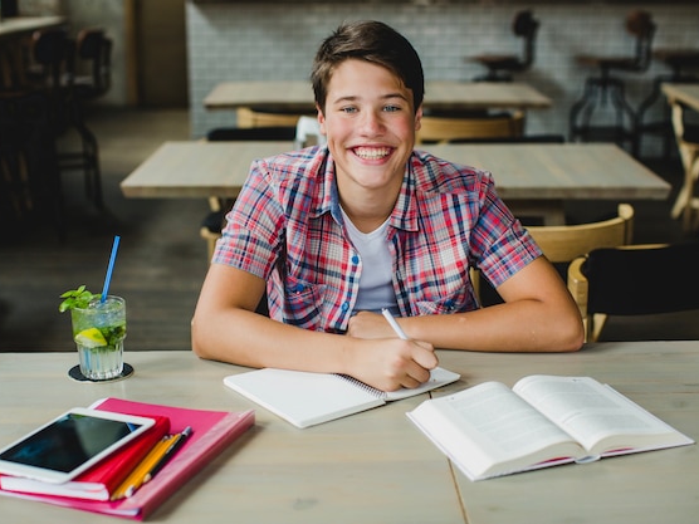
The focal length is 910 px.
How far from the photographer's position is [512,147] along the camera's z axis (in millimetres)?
3484

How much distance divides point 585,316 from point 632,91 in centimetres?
593

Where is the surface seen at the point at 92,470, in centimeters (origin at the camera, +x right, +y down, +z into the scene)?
(-31, 25, 108)

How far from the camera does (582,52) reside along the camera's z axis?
7494 millimetres

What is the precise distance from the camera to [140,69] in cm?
1080

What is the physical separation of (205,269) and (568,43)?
4231 mm

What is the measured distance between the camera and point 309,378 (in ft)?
4.76

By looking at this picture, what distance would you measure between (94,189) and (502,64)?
10.6ft

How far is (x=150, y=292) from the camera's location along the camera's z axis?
4.24 m

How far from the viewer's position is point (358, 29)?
1.66 m

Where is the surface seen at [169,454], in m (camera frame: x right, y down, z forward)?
(-0.23, 0.25, 1.16)

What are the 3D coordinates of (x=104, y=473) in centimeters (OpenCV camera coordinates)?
(-29, 25, 107)

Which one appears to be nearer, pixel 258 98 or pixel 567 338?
pixel 567 338

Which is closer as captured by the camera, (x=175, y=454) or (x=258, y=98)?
(x=175, y=454)

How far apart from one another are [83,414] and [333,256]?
691 millimetres

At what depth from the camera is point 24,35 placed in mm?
6959

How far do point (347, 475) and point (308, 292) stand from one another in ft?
2.32

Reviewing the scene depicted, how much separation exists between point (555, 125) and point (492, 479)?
6866 millimetres

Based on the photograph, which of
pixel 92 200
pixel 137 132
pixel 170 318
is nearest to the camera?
pixel 170 318

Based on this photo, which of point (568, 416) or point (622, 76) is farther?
point (622, 76)

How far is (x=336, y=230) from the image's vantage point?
179 centimetres

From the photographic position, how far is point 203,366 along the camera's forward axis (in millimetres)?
1522

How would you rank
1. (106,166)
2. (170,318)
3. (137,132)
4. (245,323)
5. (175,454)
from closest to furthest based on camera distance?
(175,454)
(245,323)
(170,318)
(106,166)
(137,132)
